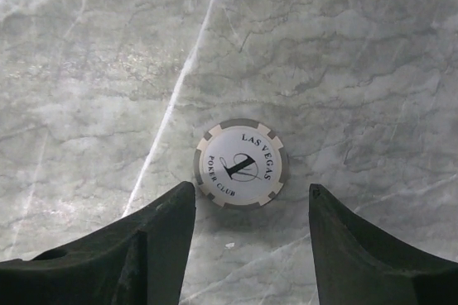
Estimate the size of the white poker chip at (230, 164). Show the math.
Real span ≈ 4.0 cm
Edges: (194, 164), (286, 164)
Span in pixels = 286 - 194 = 92 px
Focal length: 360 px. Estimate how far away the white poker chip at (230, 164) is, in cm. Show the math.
Depth = focal length * real span / span in pixels = 360 * 4.0 / 92 = 15.7 cm
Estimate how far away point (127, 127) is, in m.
0.15
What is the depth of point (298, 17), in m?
0.14
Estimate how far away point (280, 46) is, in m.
0.14
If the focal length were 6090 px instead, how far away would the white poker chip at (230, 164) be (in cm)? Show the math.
Depth = focal length * real span / span in pixels = 6090 * 4.0 / 92 = 264.8 cm
